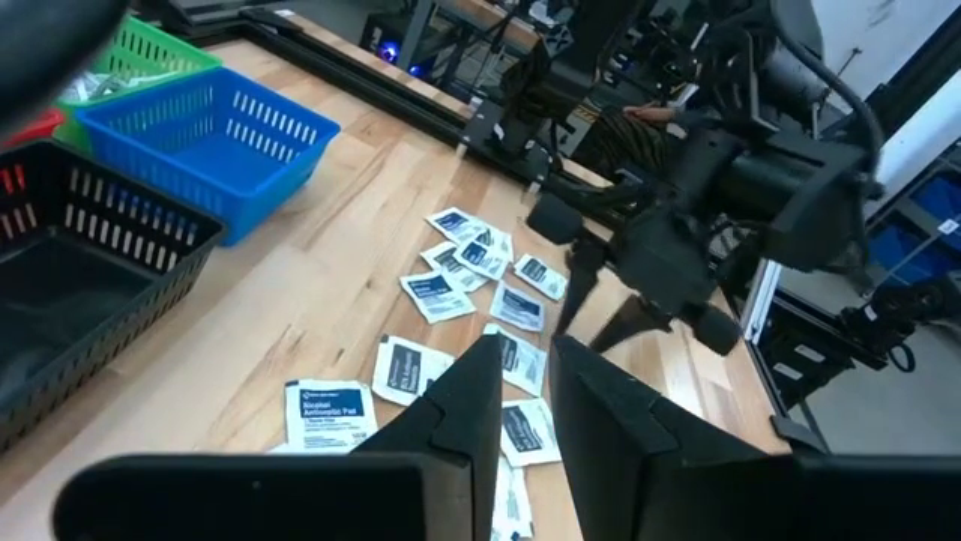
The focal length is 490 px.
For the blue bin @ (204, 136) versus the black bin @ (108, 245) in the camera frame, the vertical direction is up.
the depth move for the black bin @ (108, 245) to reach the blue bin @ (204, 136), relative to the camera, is farther
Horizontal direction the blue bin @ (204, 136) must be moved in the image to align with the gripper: right.
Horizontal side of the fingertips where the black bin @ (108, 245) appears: left
